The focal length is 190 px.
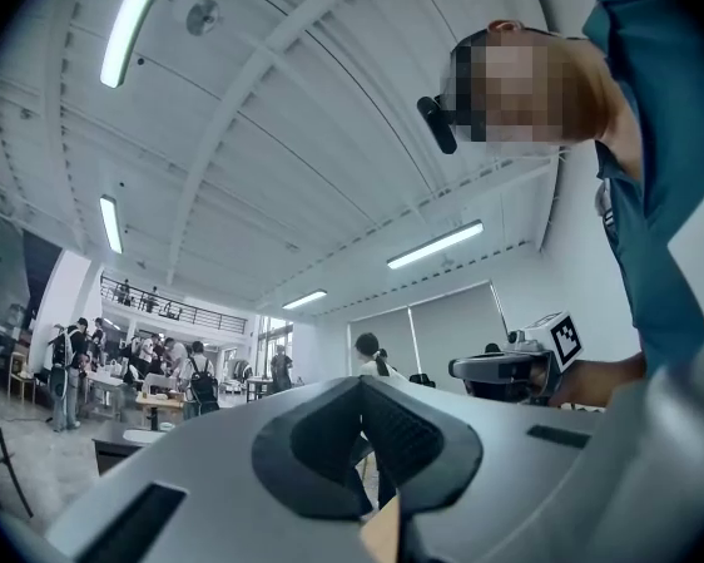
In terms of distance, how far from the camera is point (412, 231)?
2320mm

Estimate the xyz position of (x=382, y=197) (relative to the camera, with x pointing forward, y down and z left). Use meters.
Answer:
(1.845, -0.867, -0.315)

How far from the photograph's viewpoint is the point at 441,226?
2240 mm

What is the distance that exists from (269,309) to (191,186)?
11.602 feet

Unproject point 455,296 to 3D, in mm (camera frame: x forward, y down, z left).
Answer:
(3415, 294, -2010)

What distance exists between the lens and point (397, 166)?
1514mm

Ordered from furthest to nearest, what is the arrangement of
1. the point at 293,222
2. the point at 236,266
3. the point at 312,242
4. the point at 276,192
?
the point at 236,266, the point at 312,242, the point at 293,222, the point at 276,192

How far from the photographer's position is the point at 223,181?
58.63 inches

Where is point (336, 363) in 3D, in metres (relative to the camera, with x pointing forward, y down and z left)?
(4.677, 2.110, 0.408)

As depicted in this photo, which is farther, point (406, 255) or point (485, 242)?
point (485, 242)

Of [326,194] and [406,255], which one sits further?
[406,255]

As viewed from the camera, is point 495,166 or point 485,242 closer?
point 495,166

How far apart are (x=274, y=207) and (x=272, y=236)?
1.661ft

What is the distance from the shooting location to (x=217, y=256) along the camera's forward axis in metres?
2.568

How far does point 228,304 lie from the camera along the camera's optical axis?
3.747 m

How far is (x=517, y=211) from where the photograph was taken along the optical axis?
6.329ft

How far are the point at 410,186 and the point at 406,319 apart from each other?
2.928m

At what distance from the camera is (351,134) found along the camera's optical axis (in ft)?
4.102

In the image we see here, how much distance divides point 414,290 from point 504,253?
1892 mm

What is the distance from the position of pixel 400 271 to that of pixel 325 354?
317.1 centimetres

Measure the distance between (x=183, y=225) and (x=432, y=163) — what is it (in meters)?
2.800

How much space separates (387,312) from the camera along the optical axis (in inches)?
167.77

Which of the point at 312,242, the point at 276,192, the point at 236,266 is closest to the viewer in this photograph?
the point at 276,192
